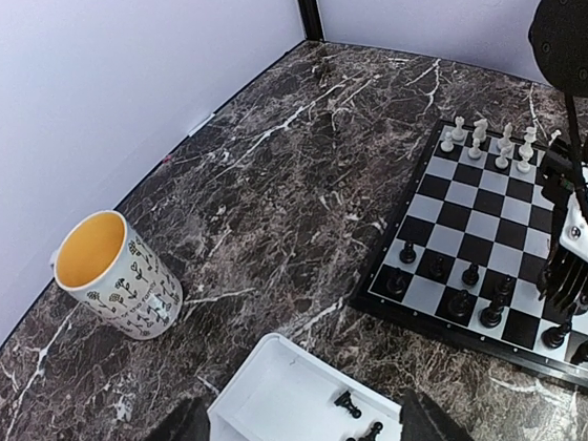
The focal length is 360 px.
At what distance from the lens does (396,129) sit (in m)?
0.470

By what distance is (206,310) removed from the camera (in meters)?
0.362

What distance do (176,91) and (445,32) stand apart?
508 millimetres

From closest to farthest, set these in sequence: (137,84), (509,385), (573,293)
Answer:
1. (573,293)
2. (509,385)
3. (137,84)

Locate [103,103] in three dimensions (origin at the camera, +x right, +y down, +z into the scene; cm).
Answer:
(-28.0, -17.2, 46.1)

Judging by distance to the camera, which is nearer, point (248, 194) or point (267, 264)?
point (267, 264)

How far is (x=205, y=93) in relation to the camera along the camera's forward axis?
609mm

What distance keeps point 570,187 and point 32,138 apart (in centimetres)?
57.5

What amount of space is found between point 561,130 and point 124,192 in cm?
67.4

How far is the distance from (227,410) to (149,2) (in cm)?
54.9

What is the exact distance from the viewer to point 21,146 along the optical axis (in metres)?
0.379

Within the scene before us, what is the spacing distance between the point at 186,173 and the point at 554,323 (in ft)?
1.616

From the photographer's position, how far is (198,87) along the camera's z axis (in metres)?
0.593

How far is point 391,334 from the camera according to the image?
303 mm

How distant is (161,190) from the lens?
50.1 cm

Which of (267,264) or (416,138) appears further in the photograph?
(416,138)

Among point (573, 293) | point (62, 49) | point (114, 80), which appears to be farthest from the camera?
point (114, 80)

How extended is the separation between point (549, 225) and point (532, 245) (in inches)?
1.40

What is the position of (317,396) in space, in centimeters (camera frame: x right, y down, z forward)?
(2.0, 14.8, 27.9)

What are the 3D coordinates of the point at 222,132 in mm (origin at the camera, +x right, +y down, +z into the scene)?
(-115, -140, 557)

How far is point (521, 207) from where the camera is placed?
329mm

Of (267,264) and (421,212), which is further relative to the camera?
(267,264)

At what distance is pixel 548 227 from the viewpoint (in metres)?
0.306
